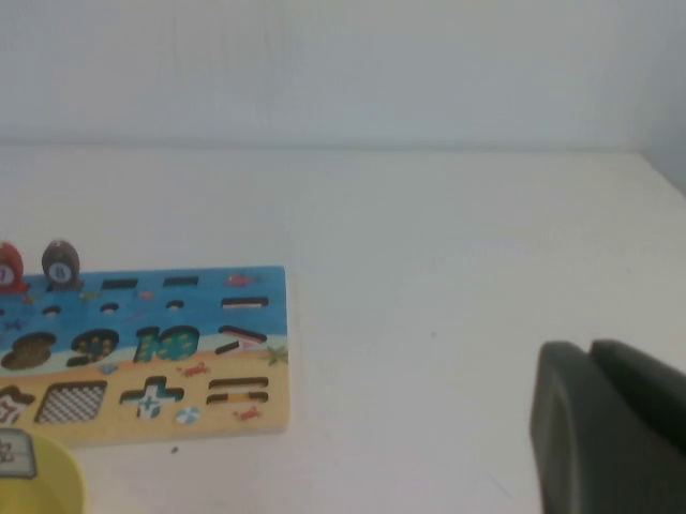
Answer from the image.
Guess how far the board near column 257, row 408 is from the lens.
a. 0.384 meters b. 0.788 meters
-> a. 0.384 meters
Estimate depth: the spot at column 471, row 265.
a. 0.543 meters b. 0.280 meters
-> a. 0.543 meters
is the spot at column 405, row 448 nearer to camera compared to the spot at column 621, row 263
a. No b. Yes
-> b. Yes
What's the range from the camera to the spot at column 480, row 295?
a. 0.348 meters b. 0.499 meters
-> b. 0.499 meters
